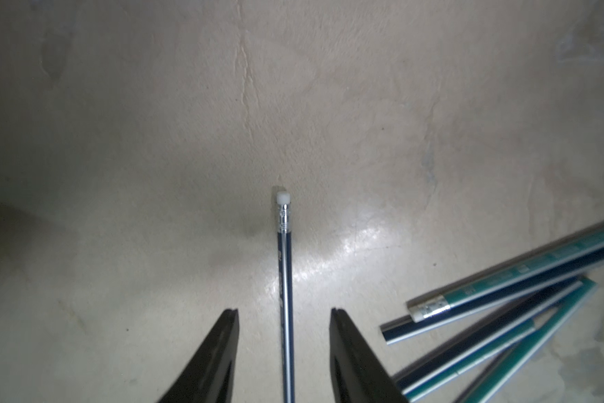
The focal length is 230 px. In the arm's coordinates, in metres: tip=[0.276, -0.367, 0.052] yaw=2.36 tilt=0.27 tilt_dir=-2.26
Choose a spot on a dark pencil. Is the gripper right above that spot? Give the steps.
Dark pencil: pixel (285, 261)
Where the gripper would land: (290, 279)
Offset right in the picture ≈ -0.003 m
Offset up in the picture ≈ 0.010 m
Picture right, in the arm's axes = (cos(yaw), sin(yaw)) = (cos(2.36), sin(2.36)) = (-0.710, 0.704)
Picture up, in the arm's axes = (-sin(yaw), cos(yaw)) = (-0.704, -0.710)
Move = offset right × picture right + offset up × picture up = -0.003 × (-0.710, 0.704) + 0.010 × (-0.704, -0.710) = (-0.005, -0.009) m
Goal = tip + move = (0.276, -0.367) + (-0.005, -0.009) = (0.271, -0.376) m
Distance to move = √((-0.005)² + (-0.009)²) = 0.010 m
Lined up (within 0.02 m)? 0.010 < 0.02, so yes
